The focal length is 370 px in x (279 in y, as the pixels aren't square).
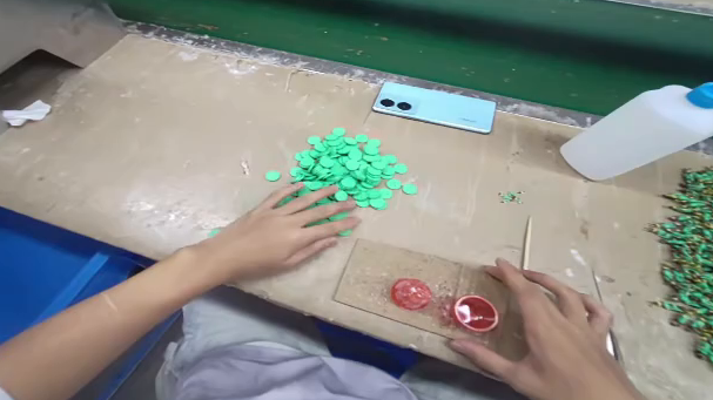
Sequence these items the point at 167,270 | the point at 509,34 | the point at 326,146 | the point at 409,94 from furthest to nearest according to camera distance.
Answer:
the point at 509,34, the point at 409,94, the point at 326,146, the point at 167,270

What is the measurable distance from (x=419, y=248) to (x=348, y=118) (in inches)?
9.43

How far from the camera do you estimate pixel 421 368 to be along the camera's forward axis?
61.6 centimetres

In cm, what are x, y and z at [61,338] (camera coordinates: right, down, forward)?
(-23.0, 14.0, 29.0)

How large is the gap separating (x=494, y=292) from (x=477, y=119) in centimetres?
28.5

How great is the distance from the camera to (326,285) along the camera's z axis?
1.356ft

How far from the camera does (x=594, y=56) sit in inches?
23.89

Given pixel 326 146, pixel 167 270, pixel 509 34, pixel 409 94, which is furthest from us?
pixel 509 34

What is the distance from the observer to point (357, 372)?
1.711ft

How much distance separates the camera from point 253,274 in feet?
1.221

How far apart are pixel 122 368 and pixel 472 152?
928 mm

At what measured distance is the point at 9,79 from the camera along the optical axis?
47.0 centimetres

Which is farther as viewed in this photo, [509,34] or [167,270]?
[509,34]

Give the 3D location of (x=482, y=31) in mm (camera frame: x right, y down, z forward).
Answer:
(220, -389, 609)

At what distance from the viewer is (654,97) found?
37.5 centimetres

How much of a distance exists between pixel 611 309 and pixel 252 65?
0.593 m

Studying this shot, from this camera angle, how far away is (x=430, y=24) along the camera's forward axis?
1.982 feet

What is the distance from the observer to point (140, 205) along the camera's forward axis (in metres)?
0.425

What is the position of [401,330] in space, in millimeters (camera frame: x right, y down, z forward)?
(39, 160, 398)

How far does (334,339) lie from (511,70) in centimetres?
61.8

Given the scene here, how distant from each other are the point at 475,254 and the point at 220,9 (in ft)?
2.183

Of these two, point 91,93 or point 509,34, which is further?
point 509,34
